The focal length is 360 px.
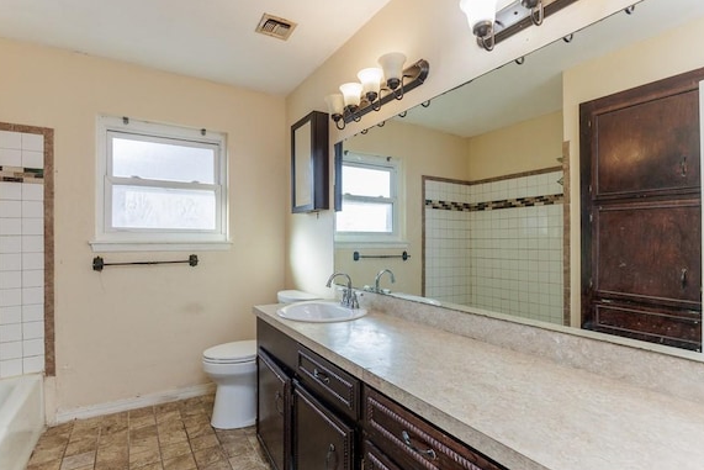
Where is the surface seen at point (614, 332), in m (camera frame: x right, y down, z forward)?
(0.75, 0.28, 1.06)

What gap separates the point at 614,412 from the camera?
2.66ft

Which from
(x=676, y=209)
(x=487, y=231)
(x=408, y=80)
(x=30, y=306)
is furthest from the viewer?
(x=30, y=306)

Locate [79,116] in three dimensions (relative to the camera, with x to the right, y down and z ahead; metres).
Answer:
(-1.82, -0.79, 2.40)

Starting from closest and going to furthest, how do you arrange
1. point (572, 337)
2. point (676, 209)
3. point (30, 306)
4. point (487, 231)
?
1. point (676, 209)
2. point (572, 337)
3. point (487, 231)
4. point (30, 306)

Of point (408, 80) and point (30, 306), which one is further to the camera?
point (30, 306)

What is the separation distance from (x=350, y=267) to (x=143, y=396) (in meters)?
1.80

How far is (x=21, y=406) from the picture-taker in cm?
188

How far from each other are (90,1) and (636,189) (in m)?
2.58

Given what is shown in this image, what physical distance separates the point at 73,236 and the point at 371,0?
7.70ft

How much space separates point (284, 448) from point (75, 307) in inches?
69.8

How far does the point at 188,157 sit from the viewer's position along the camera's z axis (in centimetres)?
284

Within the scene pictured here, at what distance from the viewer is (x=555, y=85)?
125cm

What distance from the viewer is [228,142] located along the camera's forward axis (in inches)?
115

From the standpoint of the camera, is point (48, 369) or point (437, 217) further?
point (48, 369)

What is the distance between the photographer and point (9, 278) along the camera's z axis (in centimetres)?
217

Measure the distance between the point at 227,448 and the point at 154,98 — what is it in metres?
2.42

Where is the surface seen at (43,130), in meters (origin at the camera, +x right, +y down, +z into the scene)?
(-1.97, -0.67, 2.29)

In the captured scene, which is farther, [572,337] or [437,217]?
[437,217]

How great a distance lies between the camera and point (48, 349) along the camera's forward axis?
2.29 metres

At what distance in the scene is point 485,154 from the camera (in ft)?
4.90

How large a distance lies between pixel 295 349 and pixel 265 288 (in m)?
1.57

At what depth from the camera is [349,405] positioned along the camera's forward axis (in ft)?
3.86
